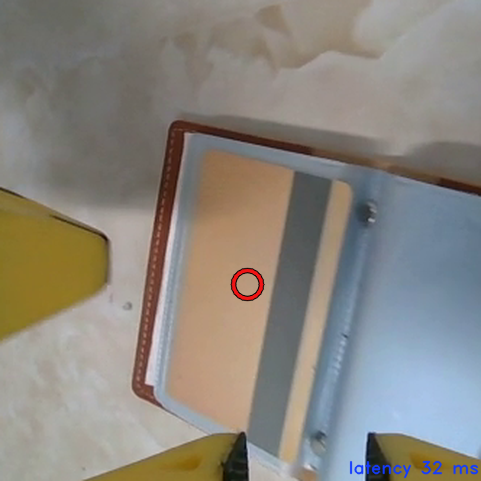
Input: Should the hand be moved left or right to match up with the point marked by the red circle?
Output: left
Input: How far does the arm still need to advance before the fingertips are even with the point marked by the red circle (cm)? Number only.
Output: 8.4
